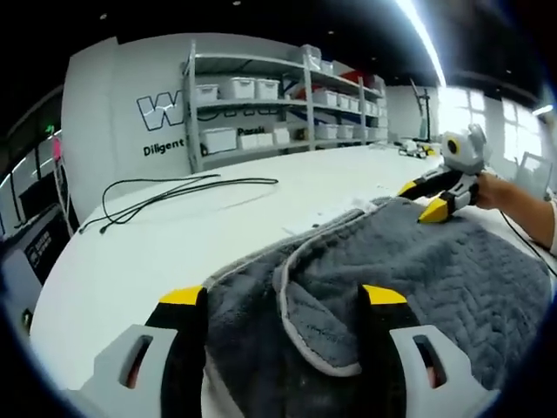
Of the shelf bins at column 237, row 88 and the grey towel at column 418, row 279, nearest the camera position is the grey towel.
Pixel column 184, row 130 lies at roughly 1.94 m from the camera.
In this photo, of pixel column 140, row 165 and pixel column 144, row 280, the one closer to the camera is pixel column 144, row 280.
